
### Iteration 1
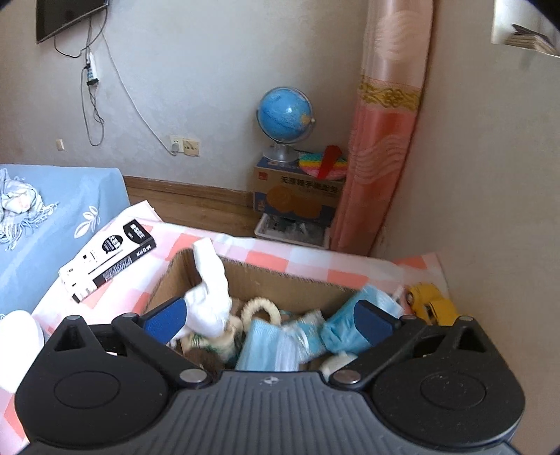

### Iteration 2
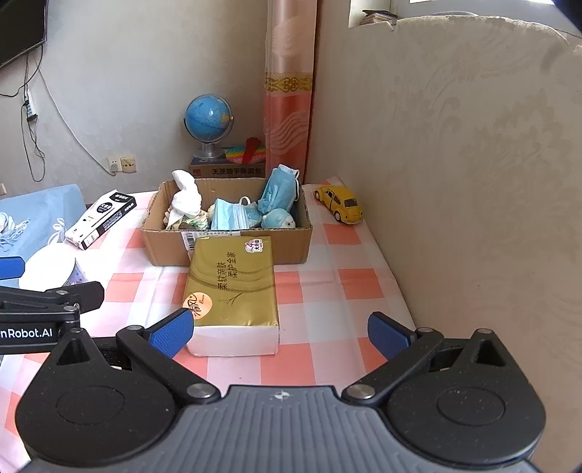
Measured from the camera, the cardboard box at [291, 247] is 35.8 cm away.
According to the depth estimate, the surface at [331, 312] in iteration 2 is 32.0 cm from the camera.
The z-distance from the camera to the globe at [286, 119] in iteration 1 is 81.5 cm.
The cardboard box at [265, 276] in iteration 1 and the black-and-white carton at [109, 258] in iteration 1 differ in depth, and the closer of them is the cardboard box.
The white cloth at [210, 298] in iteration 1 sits 21.8 cm from the camera.
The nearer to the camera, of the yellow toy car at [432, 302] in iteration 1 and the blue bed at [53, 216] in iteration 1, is the yellow toy car.
